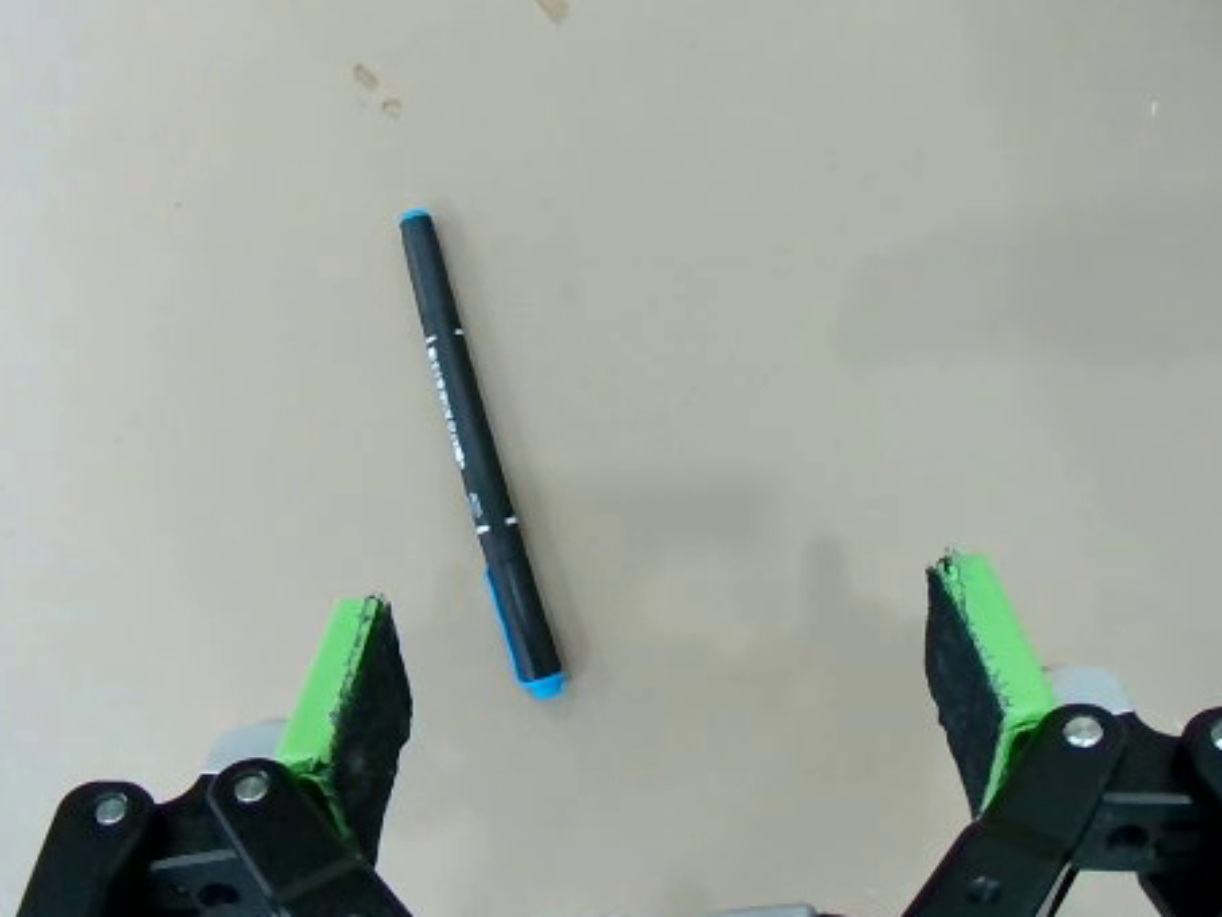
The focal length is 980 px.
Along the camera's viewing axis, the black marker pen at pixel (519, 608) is twenty-four centimetres out.
